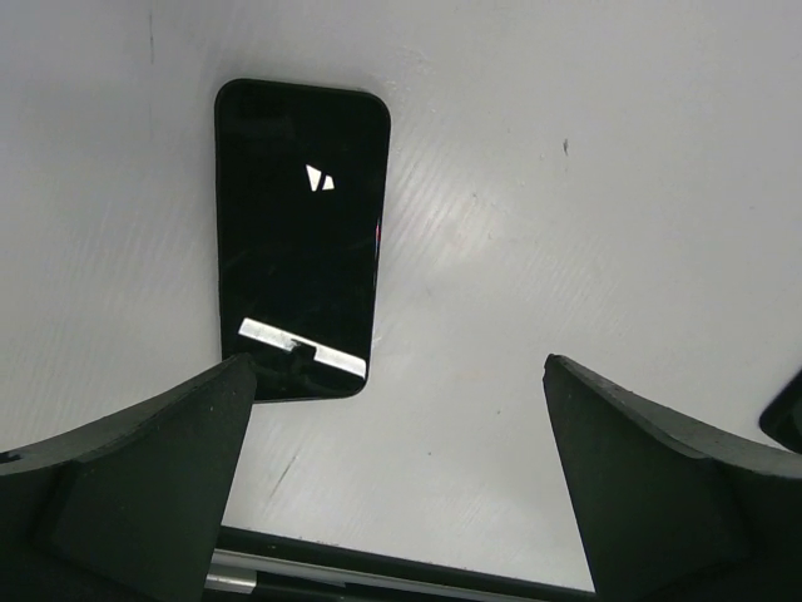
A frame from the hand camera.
### length the phone please
14.3 centimetres

### Do you know how wide the phone is?
7.0 centimetres

